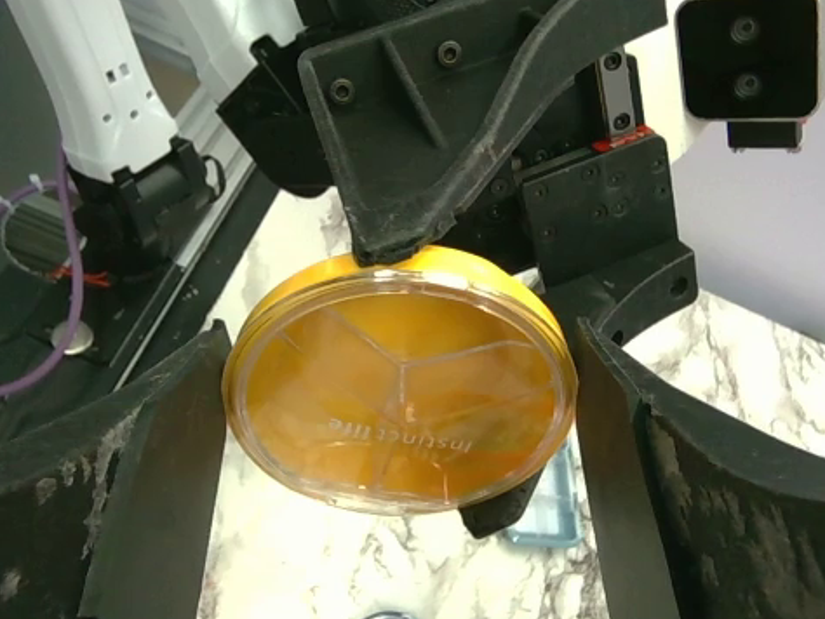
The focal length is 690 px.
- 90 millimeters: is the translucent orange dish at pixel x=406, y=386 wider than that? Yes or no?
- no
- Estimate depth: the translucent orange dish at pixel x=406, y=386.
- 142 millimeters
